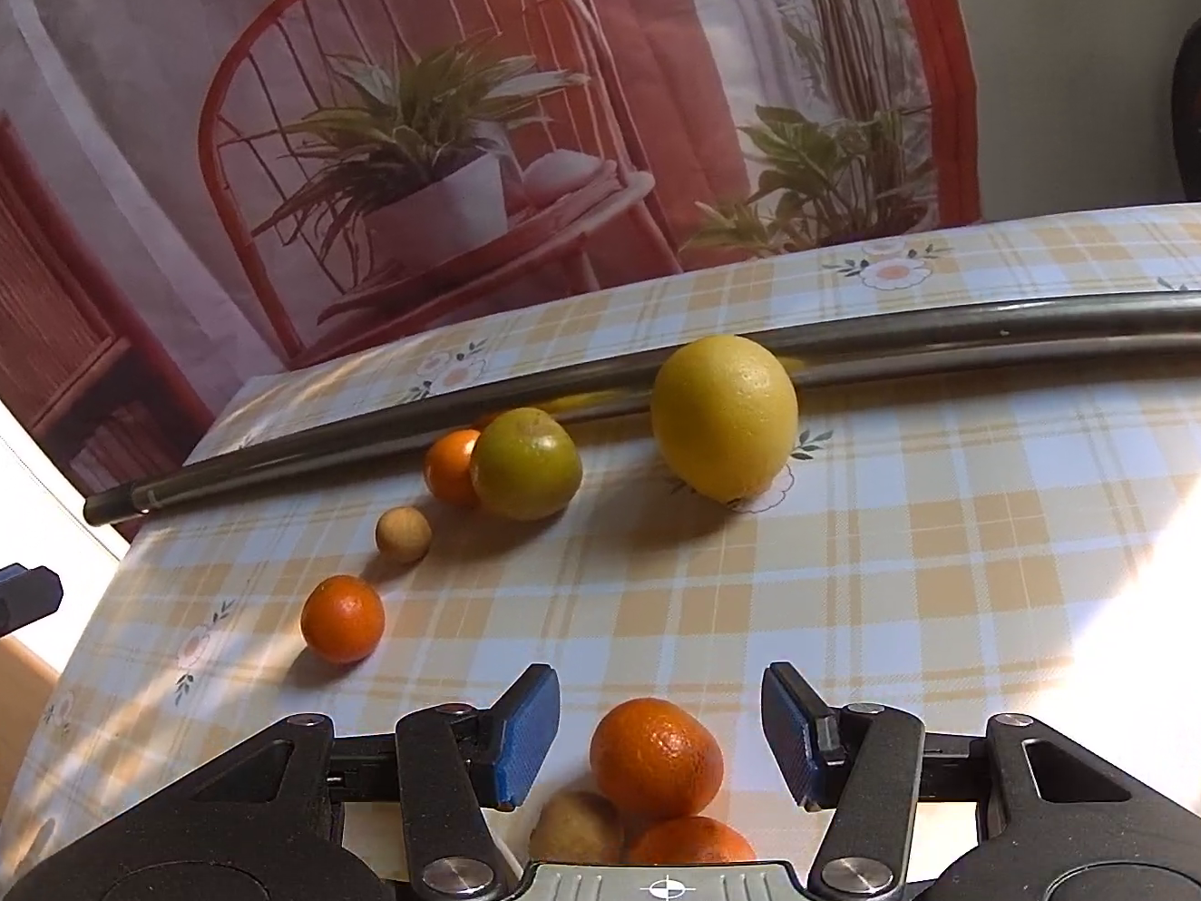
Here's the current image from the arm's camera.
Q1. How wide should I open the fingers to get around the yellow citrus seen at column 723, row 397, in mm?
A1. 54 mm

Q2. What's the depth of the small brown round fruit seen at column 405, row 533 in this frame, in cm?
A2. 28.6 cm

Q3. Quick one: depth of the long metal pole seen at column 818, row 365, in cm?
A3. 27.1 cm

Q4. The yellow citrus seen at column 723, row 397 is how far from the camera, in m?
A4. 0.232 m

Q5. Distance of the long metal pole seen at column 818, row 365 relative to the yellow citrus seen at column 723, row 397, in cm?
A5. 6.3 cm

